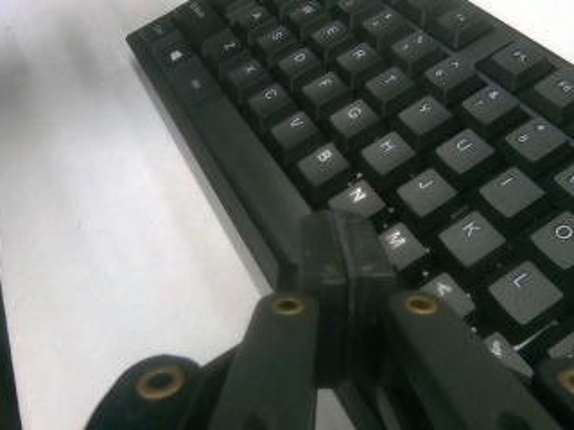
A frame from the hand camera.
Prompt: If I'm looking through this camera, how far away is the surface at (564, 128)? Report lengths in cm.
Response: 12.1 cm

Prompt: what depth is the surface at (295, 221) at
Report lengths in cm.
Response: 12.4 cm

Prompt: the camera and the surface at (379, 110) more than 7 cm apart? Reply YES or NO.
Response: YES

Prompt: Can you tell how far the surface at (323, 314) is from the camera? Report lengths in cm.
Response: 7.4 cm

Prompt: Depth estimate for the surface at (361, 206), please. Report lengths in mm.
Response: 120 mm

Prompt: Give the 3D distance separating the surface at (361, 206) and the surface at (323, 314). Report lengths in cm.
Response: 5.3 cm

